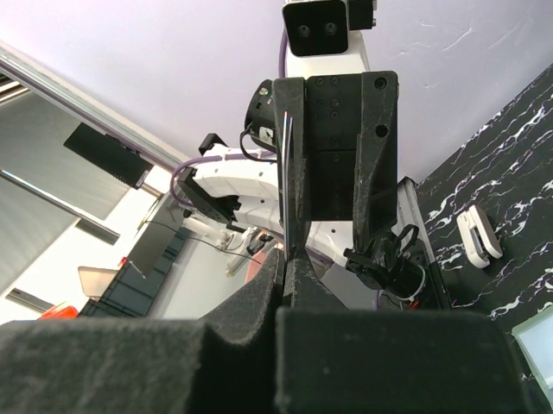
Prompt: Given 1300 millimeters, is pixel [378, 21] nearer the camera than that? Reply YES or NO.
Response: YES

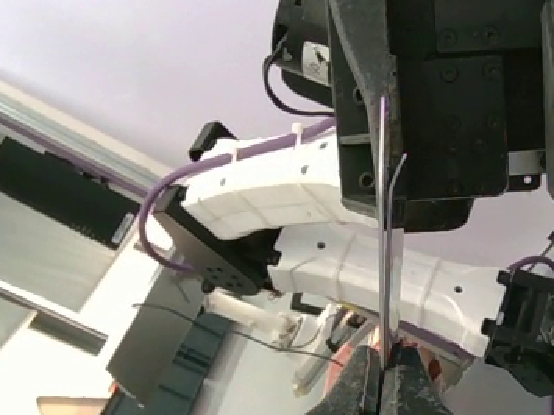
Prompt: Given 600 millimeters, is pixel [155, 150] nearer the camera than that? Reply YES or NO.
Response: NO

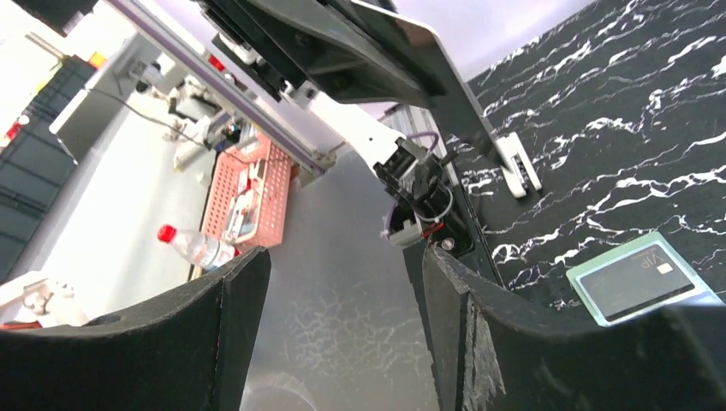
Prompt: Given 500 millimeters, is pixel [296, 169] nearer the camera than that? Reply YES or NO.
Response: NO

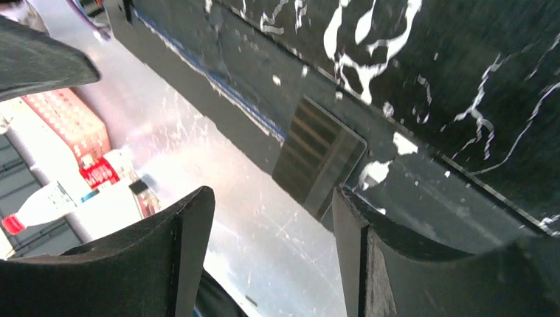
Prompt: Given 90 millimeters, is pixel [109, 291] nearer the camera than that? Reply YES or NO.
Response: YES

